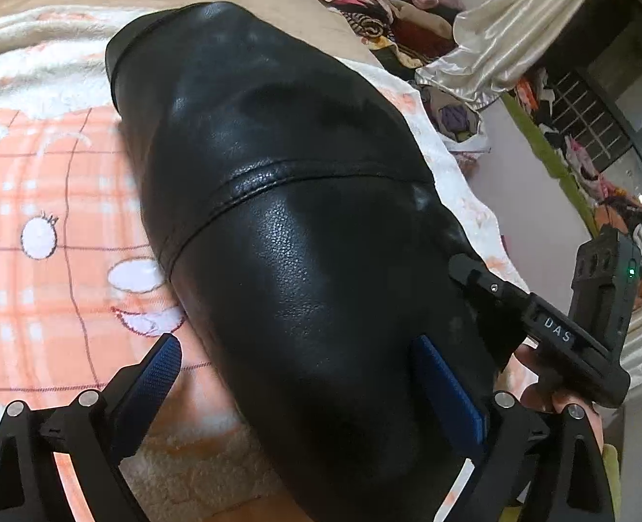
what is distance of the black leather jacket at pixel [286, 220] to the camera
3.9 inches

What distance is pixel [290, 96] from the camera at?
4.2 inches

which one is more distant pixel [515, 309] or pixel [311, 273]
Pixel [515, 309]

Is pixel [115, 143] farther from the camera than pixel [208, 101]?
Yes

Looking at this photo, what's the depth of pixel [258, 63]?
4.2 inches

In this picture, how far from the camera is pixel [326, 212]?
4.1 inches

